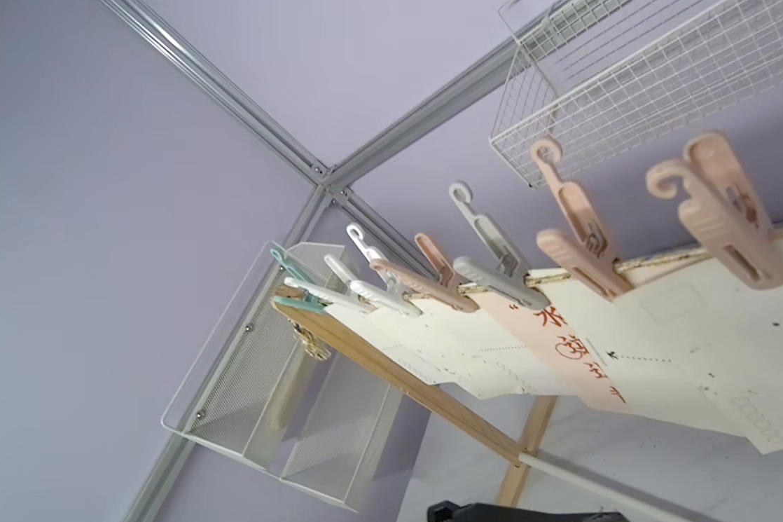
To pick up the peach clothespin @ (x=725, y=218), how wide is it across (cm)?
That'd be about 2.4 cm.
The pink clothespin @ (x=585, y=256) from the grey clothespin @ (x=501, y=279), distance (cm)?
Close to 5.4 cm.
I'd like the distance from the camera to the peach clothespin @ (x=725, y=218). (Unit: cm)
It's 14.9 cm away.
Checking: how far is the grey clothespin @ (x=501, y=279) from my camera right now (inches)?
Maybe 9.6 in.
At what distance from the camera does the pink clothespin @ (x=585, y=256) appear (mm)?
Around 200 mm.
